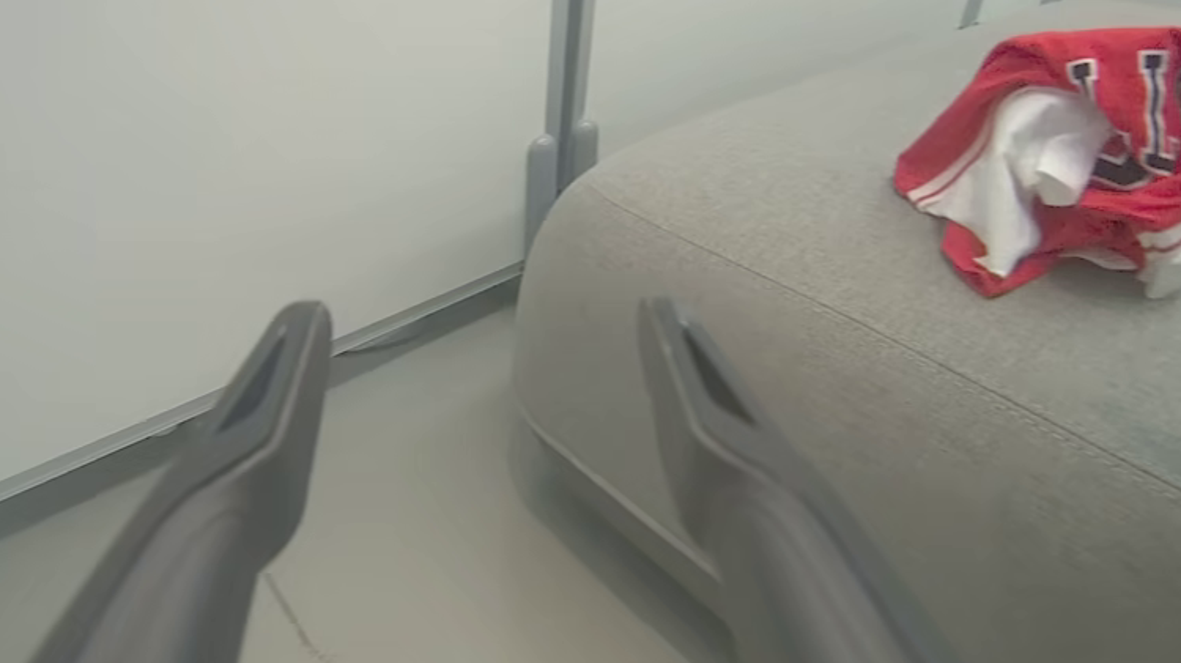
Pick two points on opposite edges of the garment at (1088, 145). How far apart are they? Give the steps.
Real size: about 11.8 cm
Edge pixels: (1088, 32), (1088, 259)
Size in pixels = 259 - 32 = 227 px
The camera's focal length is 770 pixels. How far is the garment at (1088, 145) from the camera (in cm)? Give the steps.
Distance from the camera = focal length * real size / size in pixels = 770 * 11.8 / 227 = 40.0 cm
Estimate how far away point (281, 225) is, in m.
0.731
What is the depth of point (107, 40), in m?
0.564
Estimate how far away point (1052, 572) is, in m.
0.358
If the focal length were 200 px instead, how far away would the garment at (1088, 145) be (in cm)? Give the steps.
Distance from the camera = focal length * real size / size in pixels = 200 * 11.8 / 227 = 10.4 cm
